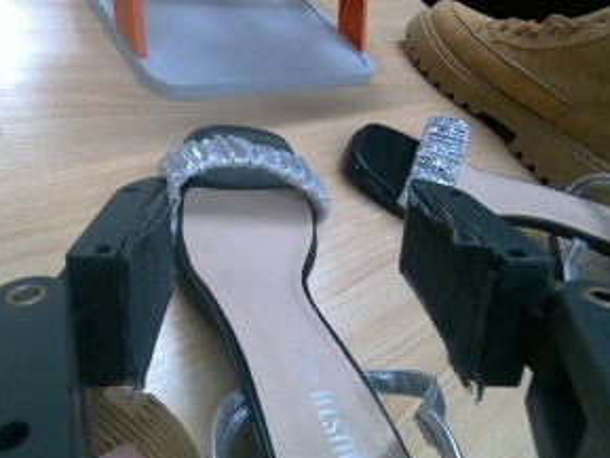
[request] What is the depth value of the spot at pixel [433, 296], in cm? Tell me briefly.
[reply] The depth of the spot at pixel [433, 296] is 10.1 cm.
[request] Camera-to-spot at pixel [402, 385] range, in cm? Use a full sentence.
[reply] In camera coordinates, the spot at pixel [402, 385] has a depth of 18.2 cm.
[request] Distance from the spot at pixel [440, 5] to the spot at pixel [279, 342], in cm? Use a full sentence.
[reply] In the real scene, the spot at pixel [279, 342] and the spot at pixel [440, 5] are separated by 46.3 cm, point to point.
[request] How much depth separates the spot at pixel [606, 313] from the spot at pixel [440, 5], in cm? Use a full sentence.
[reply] The extra depth of the spot at pixel [440, 5] over the spot at pixel [606, 313] is 43.5 cm.
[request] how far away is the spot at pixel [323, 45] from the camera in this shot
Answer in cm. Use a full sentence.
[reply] Relative to the camera, the spot at pixel [323, 45] sits at a depth of 43.1 cm.
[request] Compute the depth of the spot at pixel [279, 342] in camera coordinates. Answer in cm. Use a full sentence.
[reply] In camera coordinates, the spot at pixel [279, 342] has a depth of 17.8 cm.
